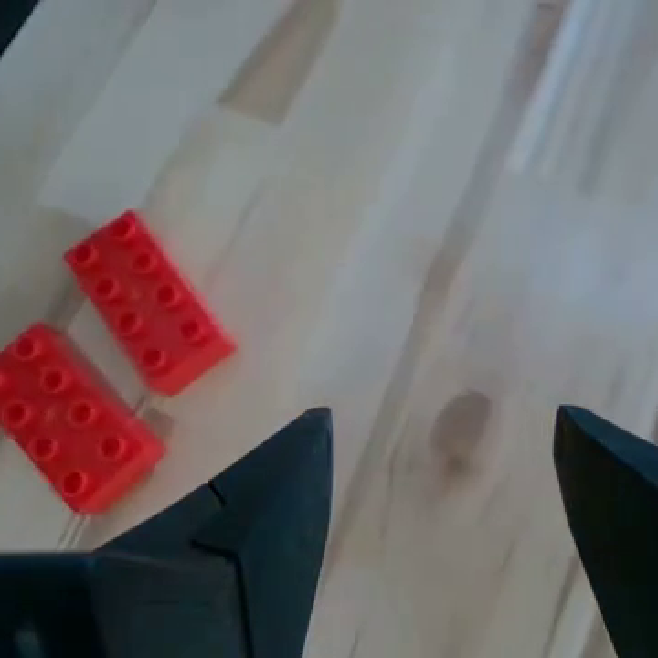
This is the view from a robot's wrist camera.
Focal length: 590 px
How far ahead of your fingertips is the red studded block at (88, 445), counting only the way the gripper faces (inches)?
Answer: Approx. 3.0 in.
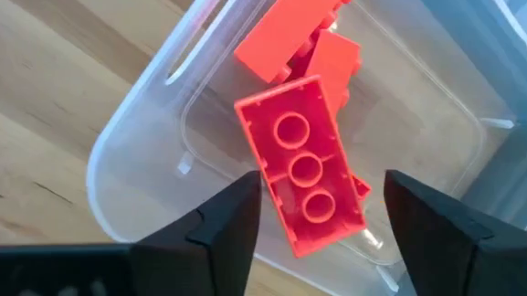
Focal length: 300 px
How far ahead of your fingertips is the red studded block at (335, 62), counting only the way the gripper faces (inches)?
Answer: Approx. 1.5 in.
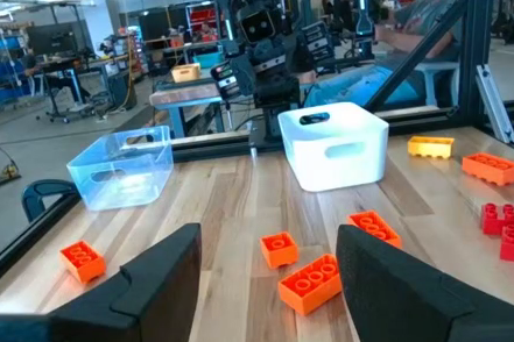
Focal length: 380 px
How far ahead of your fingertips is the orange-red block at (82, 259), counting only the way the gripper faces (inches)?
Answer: Approx. 11.3 in.
